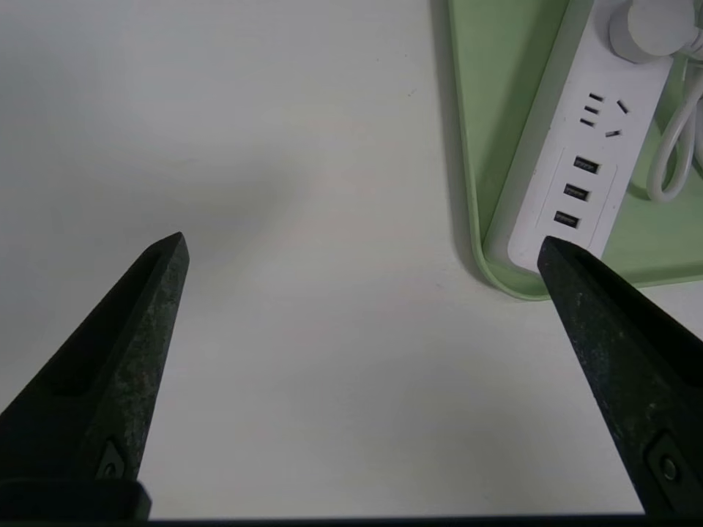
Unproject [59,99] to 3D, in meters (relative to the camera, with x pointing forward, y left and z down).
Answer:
(0.237, 0.152, -0.086)

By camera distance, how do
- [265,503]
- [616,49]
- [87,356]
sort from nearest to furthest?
[87,356], [616,49], [265,503]

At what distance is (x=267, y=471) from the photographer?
0.257 m

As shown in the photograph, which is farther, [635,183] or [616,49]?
[635,183]

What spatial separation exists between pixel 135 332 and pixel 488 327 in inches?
8.53

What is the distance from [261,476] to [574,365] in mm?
187

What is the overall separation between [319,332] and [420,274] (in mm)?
64

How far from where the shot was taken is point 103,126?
0.788 ft

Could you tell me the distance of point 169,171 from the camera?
9.63 inches

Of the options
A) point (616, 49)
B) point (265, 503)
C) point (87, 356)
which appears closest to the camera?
point (87, 356)

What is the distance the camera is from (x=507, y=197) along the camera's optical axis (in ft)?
0.815

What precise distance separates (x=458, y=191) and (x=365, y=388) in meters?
0.120

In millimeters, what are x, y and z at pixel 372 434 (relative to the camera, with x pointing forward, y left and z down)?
(262, -11, 95)

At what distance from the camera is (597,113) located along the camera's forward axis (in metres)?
0.234

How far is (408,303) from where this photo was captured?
0.261 metres

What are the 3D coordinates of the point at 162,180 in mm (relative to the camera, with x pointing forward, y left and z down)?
(244, 100, -44)

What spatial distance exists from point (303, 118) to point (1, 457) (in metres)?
0.217

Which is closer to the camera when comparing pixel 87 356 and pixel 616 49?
pixel 87 356

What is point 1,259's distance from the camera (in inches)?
9.34

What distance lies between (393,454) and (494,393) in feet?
0.218

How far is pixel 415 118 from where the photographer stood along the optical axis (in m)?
0.257

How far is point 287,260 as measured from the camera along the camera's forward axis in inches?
9.96

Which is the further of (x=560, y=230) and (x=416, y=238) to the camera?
(x=416, y=238)
